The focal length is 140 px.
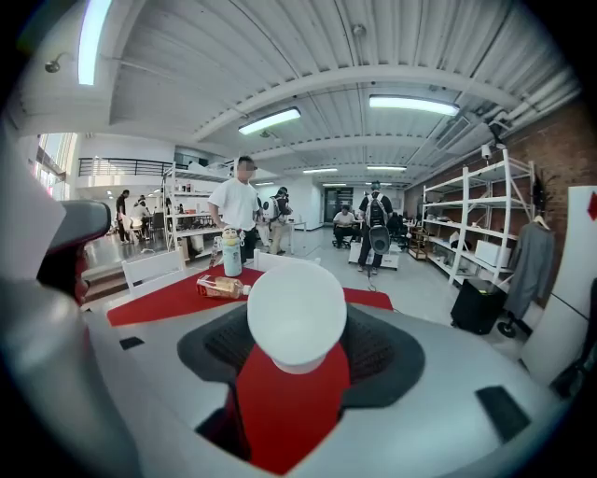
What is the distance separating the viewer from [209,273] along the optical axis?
58.7 cm

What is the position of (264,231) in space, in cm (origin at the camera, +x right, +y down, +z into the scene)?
(-106.4, -13.4, 418.8)

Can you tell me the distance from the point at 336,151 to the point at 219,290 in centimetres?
450.2

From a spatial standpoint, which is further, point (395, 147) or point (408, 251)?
point (408, 251)

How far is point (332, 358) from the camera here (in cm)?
23.4

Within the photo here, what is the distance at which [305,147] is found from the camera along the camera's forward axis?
3.351 m

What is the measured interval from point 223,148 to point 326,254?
4003 mm

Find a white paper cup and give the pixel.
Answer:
(297, 309)

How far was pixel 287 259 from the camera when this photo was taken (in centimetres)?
67.1

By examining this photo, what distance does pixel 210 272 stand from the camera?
0.596 meters

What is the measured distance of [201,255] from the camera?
2.548 meters

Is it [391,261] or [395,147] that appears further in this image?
[395,147]

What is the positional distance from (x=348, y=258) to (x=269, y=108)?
11.336ft

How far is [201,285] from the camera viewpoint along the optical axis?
390 millimetres

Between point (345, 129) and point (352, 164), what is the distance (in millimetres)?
2322

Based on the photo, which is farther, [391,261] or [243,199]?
[391,261]

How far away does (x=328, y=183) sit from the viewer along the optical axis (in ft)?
17.648

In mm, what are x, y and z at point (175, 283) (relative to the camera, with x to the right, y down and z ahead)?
(-519, 197, 461)
